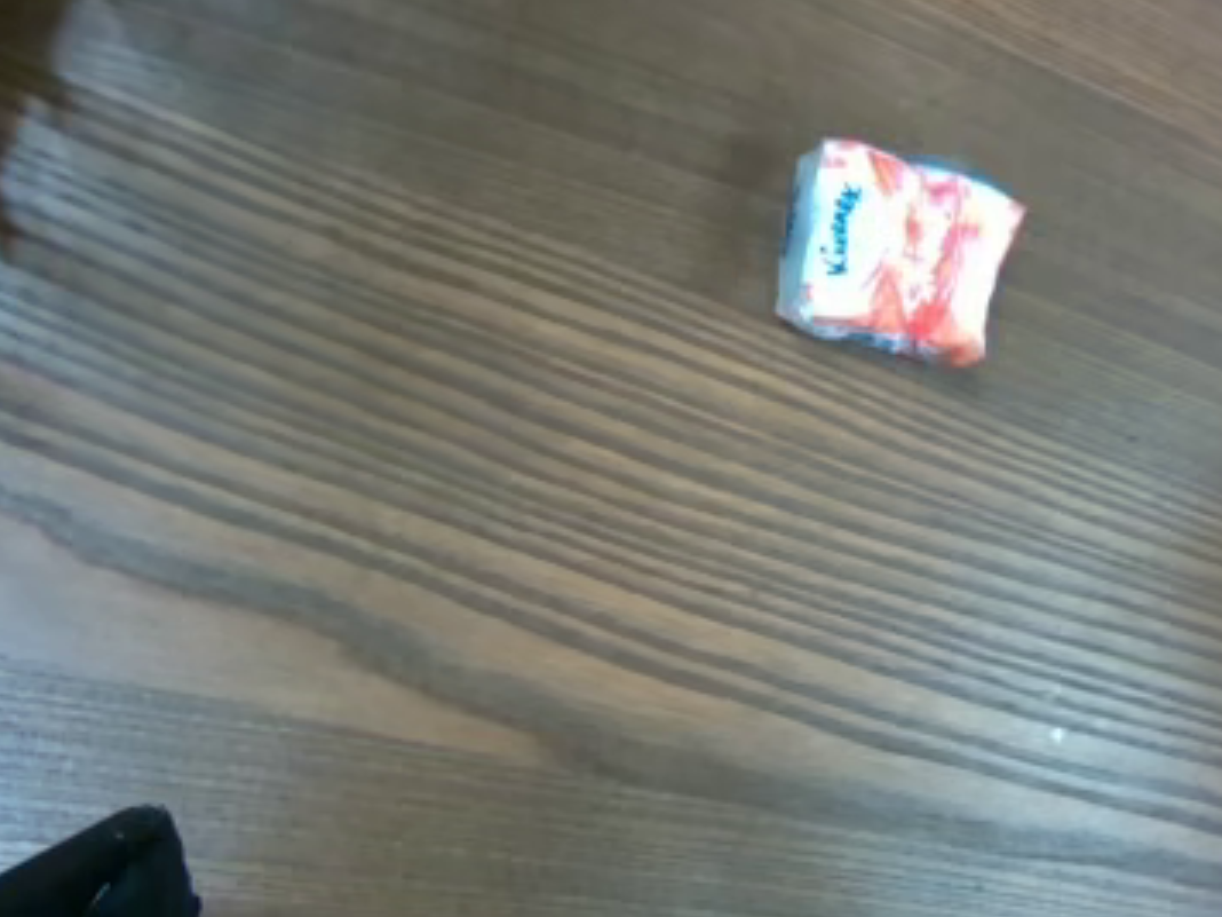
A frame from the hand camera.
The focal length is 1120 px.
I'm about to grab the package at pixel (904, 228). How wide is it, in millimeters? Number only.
67
